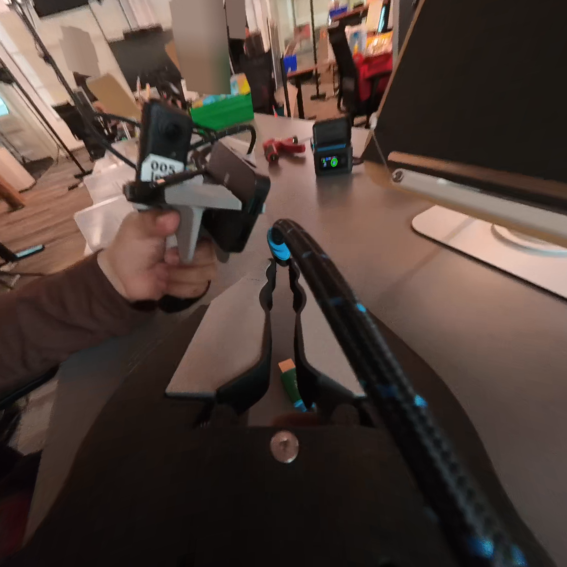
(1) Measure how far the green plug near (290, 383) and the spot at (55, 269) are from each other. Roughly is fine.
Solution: 276 cm
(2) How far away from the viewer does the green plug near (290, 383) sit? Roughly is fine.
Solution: 20 cm
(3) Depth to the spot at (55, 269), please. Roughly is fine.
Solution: 208 cm
